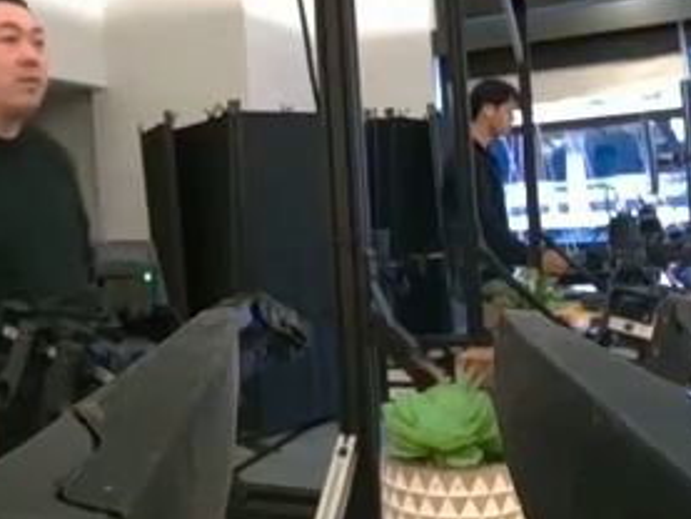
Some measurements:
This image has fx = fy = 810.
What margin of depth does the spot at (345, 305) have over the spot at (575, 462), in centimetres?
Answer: 75 cm
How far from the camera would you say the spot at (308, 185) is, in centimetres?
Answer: 414 cm
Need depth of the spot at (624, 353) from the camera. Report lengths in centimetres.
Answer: 61 cm
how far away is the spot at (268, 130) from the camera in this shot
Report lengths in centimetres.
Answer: 407 cm
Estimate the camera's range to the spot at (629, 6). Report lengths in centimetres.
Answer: 477 cm
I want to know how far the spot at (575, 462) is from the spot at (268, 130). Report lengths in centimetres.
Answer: 407 cm
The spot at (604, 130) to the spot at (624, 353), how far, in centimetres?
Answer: 461 cm
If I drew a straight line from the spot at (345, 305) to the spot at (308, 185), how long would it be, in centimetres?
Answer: 334 cm
